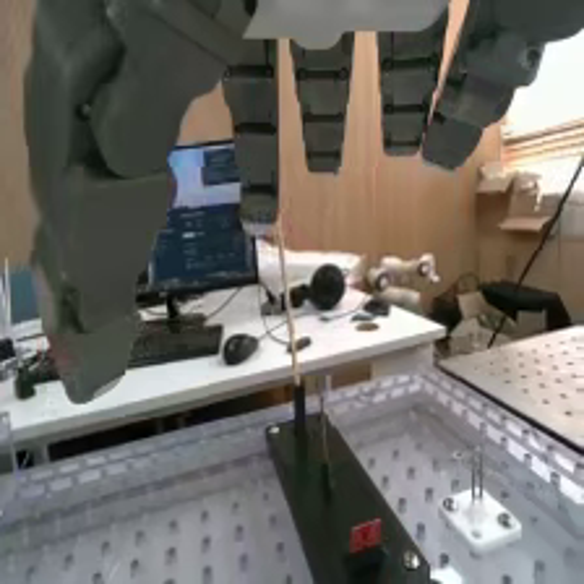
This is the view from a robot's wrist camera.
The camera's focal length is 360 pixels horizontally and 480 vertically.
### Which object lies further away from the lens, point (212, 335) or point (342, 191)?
Point (342, 191)

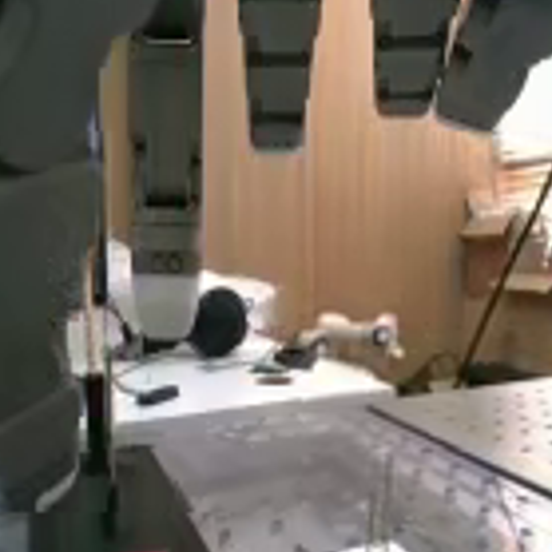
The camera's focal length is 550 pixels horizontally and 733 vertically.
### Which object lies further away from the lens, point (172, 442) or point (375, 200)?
Point (375, 200)

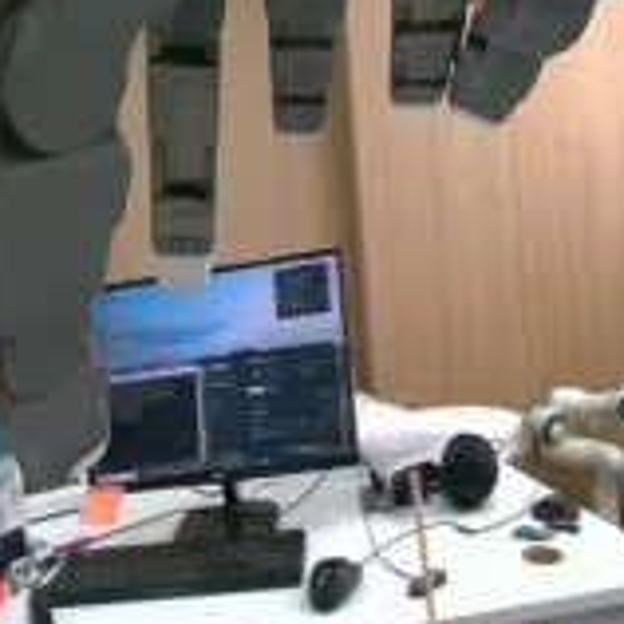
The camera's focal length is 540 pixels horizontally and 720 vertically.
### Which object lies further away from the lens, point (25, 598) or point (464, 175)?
Point (464, 175)

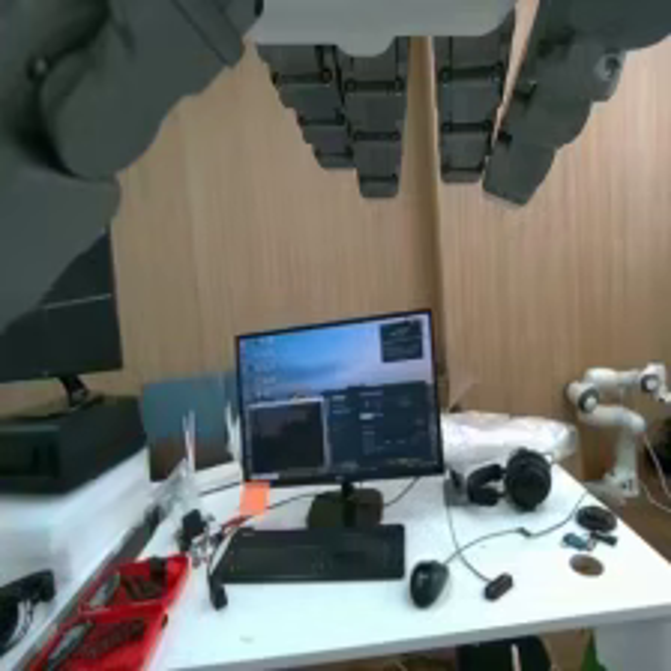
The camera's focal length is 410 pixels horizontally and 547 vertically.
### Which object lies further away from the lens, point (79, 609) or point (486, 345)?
Point (486, 345)

